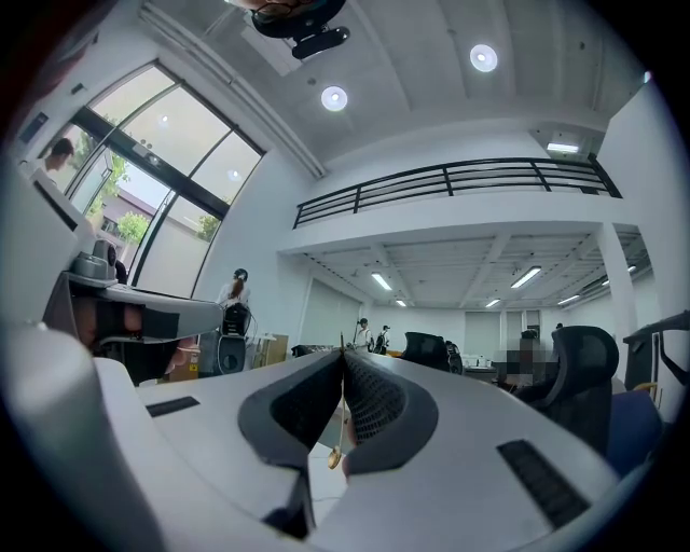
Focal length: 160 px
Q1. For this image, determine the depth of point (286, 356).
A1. About 2972 millimeters.

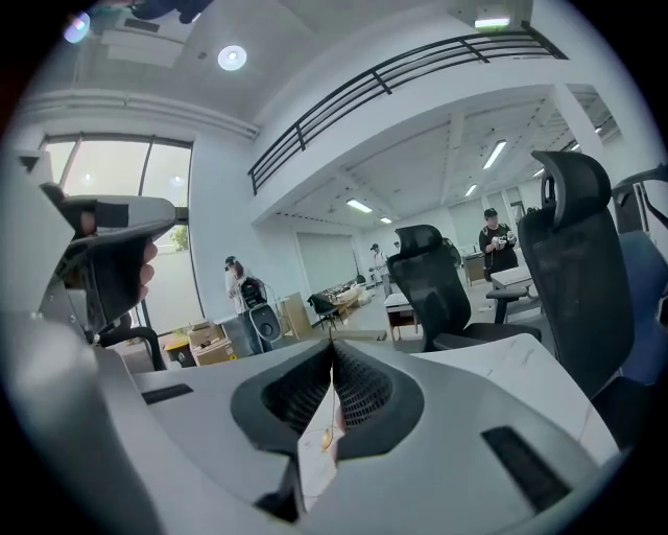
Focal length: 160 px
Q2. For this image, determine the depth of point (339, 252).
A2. About 5305 millimeters.

